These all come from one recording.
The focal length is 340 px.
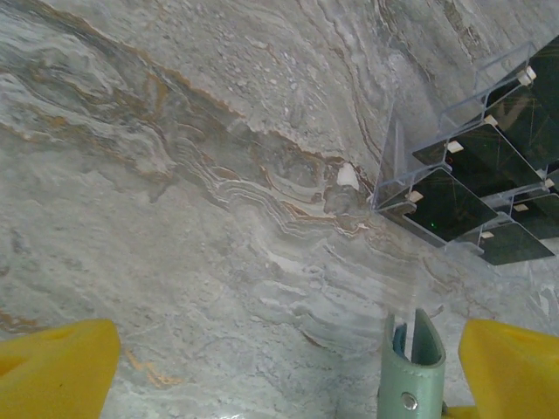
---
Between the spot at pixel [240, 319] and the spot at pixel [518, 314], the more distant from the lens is the spot at pixel [518, 314].
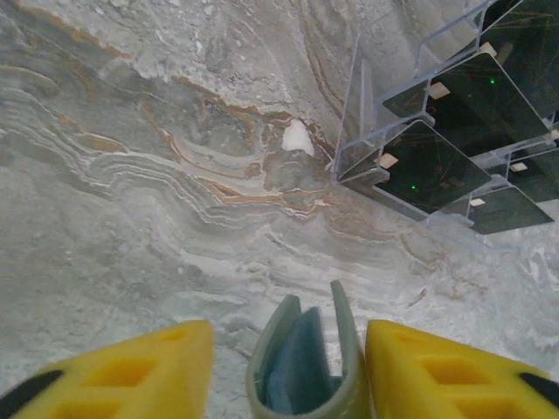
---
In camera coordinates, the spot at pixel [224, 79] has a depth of 0.156 m.
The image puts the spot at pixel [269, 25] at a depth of 0.172 m.
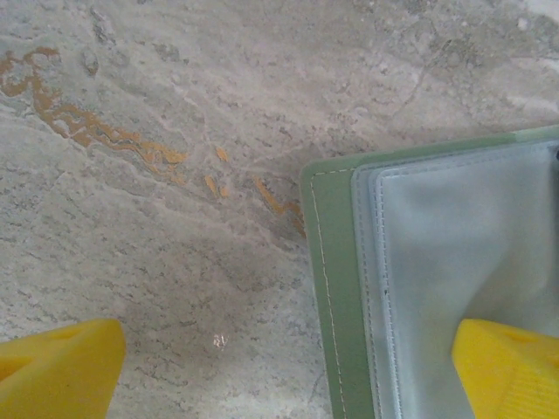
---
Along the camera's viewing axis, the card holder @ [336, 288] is 0.100 m out.
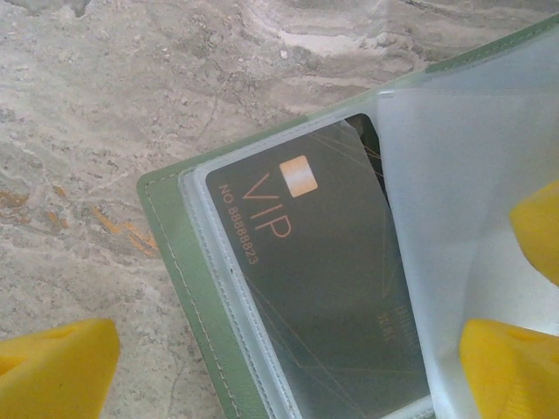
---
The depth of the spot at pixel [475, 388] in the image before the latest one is 0.085 m.
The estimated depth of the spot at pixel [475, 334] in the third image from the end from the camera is 0.297 m.
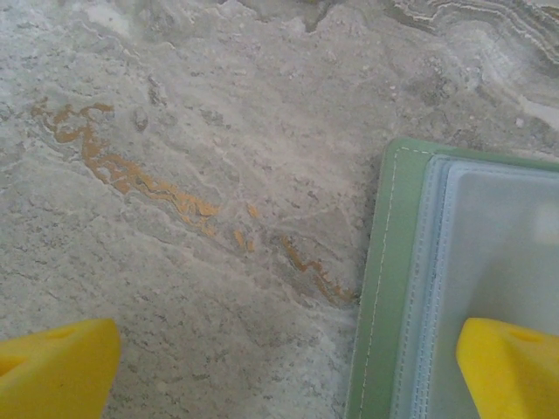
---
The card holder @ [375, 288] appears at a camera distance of 0.103 m.
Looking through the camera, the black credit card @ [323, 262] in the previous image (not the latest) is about 0.101 m away.
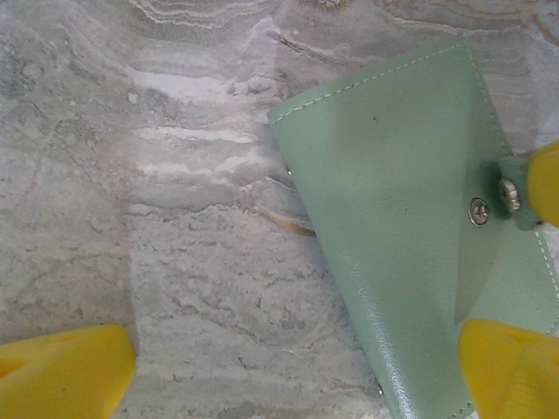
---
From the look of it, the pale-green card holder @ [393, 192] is 0.094 m from the camera.
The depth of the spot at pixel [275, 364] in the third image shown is 0.105 m.
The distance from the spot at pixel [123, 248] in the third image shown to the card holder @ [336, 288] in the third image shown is 0.066 m.
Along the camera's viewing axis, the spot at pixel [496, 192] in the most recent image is 0.103 m out.
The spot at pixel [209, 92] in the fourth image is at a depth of 0.117 m.
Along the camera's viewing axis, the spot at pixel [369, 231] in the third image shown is 0.095 m out.
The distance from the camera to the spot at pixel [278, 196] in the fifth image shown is 0.108 m.
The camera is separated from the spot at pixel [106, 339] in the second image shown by 0.124 m.
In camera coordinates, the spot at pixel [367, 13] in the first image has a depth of 0.270 m.
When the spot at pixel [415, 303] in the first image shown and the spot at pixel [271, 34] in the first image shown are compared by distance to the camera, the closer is the spot at pixel [271, 34] in the first image shown.
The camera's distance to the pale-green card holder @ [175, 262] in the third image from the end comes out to 0.105 m.
